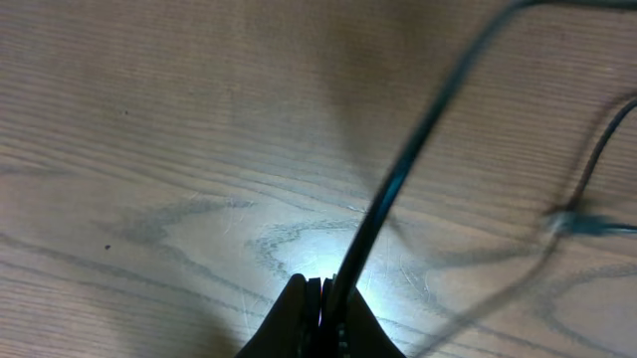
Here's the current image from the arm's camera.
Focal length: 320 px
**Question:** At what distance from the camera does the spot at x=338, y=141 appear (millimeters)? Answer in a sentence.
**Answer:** From where the picture was taken, the spot at x=338, y=141 is about 230 mm away.

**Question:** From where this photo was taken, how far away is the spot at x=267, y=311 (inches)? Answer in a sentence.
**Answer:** The estimated depth of the spot at x=267, y=311 from the camera is 10 in.

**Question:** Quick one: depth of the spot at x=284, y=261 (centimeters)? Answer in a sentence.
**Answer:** The z-distance from the camera to the spot at x=284, y=261 is 24 cm.

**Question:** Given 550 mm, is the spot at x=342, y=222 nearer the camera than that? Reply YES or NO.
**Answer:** YES

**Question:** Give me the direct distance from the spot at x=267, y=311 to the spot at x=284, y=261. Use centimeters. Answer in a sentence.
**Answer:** The straight-line distance between the spot at x=267, y=311 and the spot at x=284, y=261 is 4 cm.

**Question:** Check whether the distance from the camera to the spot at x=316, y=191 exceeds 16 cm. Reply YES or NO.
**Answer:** YES

